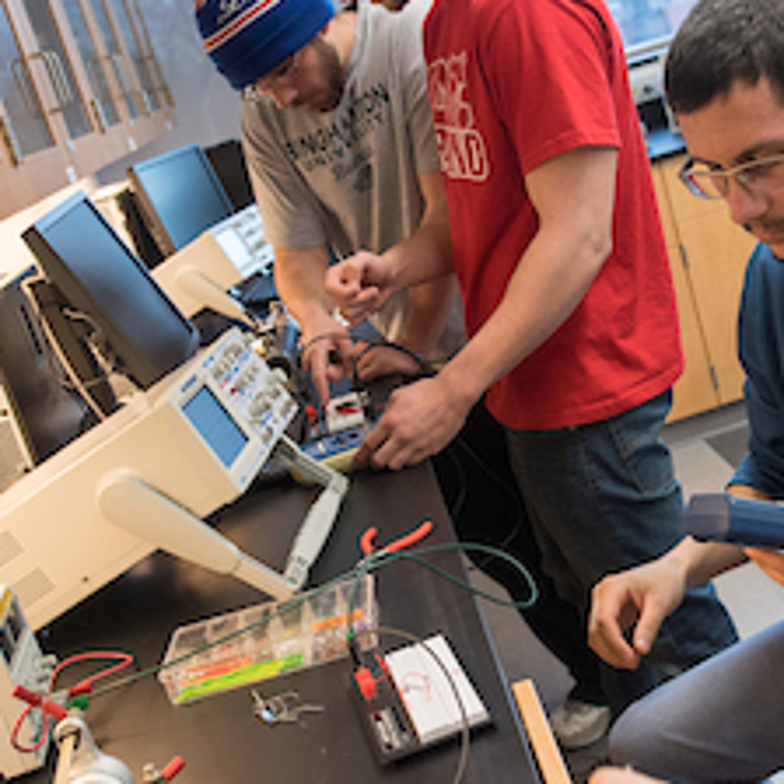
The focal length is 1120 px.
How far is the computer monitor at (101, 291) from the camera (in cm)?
161.6
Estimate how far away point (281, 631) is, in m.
1.304
